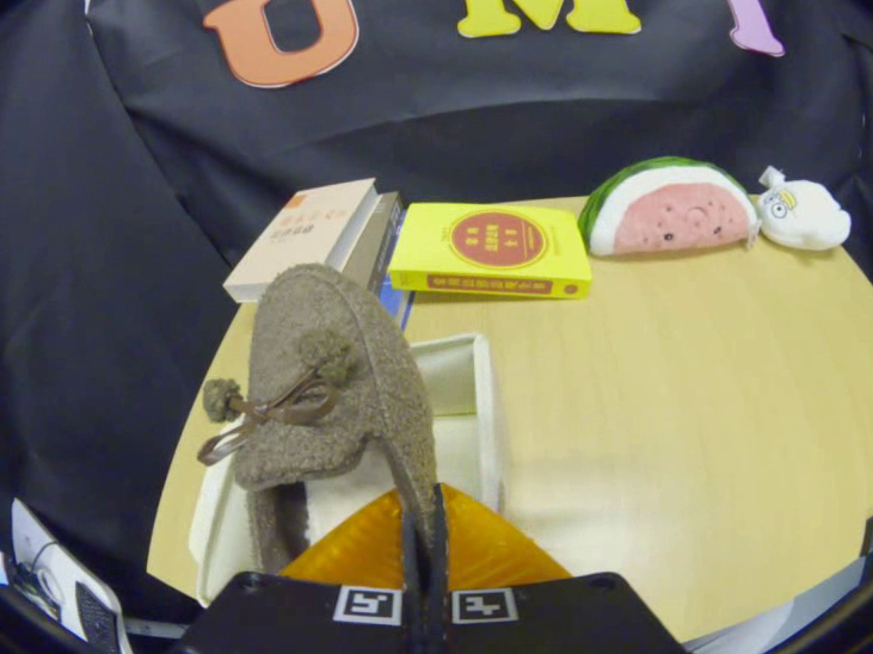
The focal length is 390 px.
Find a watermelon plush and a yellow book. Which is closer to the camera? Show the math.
Watermelon plush: at (671, 204), depth ~ 44.8 cm
Yellow book: at (474, 248), depth ~ 50.6 cm
Depths: 44.8 < 50.6
Answer: watermelon plush
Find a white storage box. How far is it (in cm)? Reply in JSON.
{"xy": [454, 359], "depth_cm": 28.4}
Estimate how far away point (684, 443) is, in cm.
31.0
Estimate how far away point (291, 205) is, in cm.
63.3
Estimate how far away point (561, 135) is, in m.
0.676
